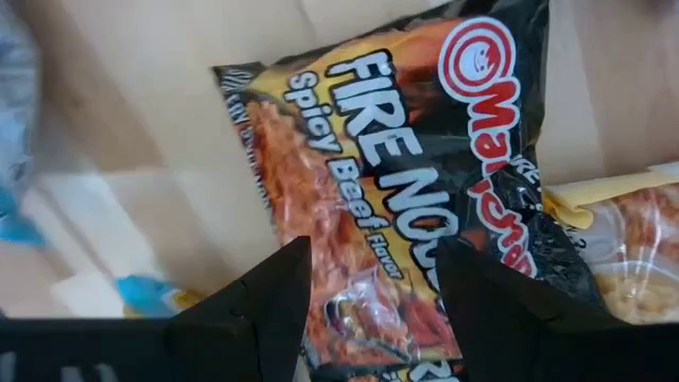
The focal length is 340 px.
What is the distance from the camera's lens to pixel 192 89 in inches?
5.81

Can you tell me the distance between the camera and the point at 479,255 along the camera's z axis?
8.9 cm

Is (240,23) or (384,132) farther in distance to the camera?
(240,23)

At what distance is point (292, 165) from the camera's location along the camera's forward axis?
0.363 ft

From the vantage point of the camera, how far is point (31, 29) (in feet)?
0.488

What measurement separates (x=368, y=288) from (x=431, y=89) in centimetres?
6.9

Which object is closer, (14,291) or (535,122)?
(535,122)

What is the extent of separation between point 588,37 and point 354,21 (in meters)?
0.082

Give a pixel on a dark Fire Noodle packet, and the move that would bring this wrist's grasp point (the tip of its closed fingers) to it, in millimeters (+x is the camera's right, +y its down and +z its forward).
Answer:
[413,181], offset (10, -22, -6)

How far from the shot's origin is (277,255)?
89mm

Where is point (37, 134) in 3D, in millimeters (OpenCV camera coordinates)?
(-154, -30, 169)

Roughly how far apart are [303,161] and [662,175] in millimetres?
118

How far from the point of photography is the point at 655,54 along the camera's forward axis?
11.5 cm

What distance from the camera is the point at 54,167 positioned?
0.574 ft

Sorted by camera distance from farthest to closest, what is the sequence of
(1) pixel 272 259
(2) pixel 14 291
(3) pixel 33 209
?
(2) pixel 14 291 > (3) pixel 33 209 > (1) pixel 272 259

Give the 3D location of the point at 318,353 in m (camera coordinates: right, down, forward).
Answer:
(-0.011, 0.064, 0.138)

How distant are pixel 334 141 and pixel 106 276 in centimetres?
17.8

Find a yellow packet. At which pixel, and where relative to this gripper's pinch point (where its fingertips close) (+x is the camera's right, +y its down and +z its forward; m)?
[637, 244], offset (0.086, -0.002, 0.003)

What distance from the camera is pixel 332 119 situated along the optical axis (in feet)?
0.336
